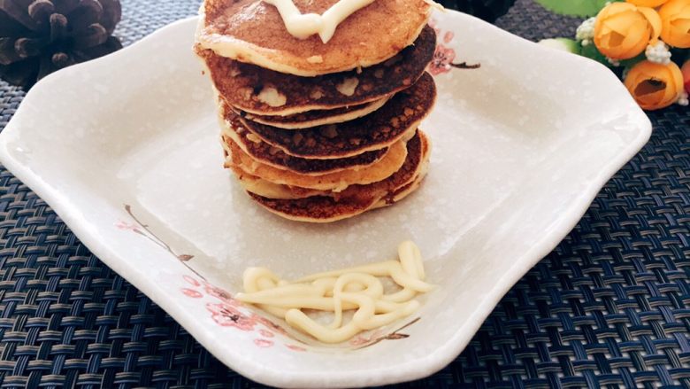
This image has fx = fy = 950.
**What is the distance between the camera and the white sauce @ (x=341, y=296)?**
about 33 cm

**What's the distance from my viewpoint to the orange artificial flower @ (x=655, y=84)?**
about 41 cm

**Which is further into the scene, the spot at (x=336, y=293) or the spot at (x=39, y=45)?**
the spot at (x=39, y=45)

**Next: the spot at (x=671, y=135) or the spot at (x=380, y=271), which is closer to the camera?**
the spot at (x=380, y=271)

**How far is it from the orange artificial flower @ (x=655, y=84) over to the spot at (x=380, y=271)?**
about 16 cm

